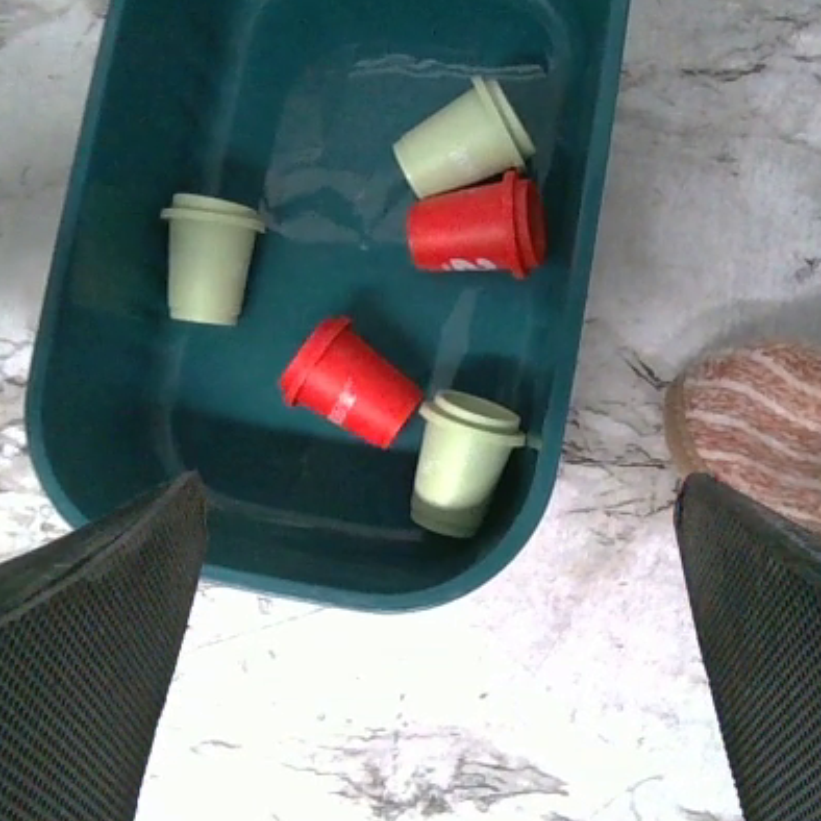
To sit at the horizontal centre of the frame, the striped cloth seen at (778,419) should move left.
The red pod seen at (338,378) sits, compared with the striped cloth seen at (778,419), to the left in the photo.
